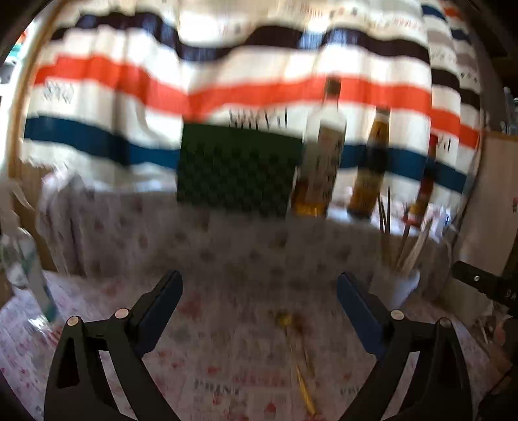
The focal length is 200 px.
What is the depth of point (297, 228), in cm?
33.0
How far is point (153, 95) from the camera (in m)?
0.279
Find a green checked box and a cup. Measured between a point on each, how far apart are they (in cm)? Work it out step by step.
Green checked box: at (236, 168), depth ≈ 27.5 cm
Cup: at (403, 287), depth ≈ 25.7 cm
Difference across the image ≈ 33.6 cm
Depth difference = 27.5 − 25.7 = 1.8 cm
Distance = √(difference across the image² + depth difference²) = √(33.6² + 1.8²) = 33.6 cm
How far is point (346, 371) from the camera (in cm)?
18.7
